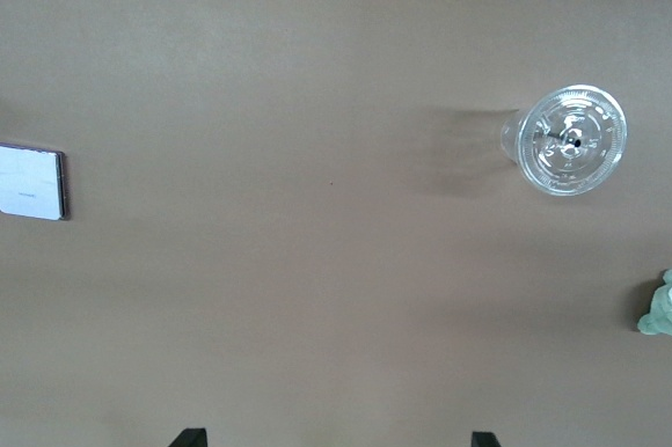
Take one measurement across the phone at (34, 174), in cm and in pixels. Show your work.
Actual size ≈ 8.7 cm
Endpoints: (34, 148), (34, 218)
Size in the image = 218 - 148 = 70 px
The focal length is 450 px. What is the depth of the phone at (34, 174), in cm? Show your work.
Distance from the camera = focal length · actual size / size in the image = 450 · 8.7 / 70 = 55.9 cm
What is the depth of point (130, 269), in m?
0.609
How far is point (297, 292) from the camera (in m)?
0.619
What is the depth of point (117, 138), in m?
0.549
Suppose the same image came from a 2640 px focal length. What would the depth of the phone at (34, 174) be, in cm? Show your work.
Distance from the camera = focal length · actual size / size in the image = 2640 · 8.7 / 70 = 328.1 cm
